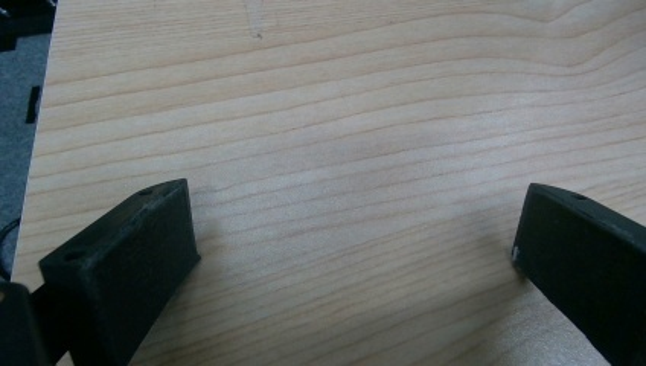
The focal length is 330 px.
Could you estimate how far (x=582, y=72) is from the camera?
0.419ft

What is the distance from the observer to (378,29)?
136mm

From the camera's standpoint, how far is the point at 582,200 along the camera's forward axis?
0.228 feet

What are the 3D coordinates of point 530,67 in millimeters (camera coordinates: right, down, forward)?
(81, -45, 128)

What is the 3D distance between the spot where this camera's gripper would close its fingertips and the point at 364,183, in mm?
11

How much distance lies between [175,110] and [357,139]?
0.215 ft

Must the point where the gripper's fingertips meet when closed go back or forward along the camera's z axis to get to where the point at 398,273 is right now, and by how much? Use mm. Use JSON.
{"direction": "back", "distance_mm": 18}

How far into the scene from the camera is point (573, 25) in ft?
0.454

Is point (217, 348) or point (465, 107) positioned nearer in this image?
point (217, 348)

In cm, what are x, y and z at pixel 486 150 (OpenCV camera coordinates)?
(5.6, -1.1, 11.3)

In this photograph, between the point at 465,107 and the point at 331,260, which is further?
the point at 465,107

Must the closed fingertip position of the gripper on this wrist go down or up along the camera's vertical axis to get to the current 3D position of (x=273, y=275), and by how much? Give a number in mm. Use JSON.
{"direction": "down", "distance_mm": 19}

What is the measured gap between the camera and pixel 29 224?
0.328 ft

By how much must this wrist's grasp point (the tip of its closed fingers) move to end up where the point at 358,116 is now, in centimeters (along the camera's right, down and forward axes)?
(0.3, -3.1, 0.4)

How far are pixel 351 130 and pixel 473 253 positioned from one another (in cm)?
5.5

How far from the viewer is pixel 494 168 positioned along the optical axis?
11.0 cm

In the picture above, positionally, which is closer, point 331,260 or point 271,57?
point 331,260

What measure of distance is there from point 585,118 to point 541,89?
1.8 cm

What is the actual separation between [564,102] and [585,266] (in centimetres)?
8.3

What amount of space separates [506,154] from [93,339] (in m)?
0.122

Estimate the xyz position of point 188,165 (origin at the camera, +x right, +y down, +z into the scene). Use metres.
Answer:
(-0.044, -0.006, 0.109)

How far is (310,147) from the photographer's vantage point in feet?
0.369

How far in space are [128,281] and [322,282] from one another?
49 millimetres

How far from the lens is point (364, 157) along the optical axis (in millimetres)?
111

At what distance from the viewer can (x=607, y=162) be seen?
11.1 cm
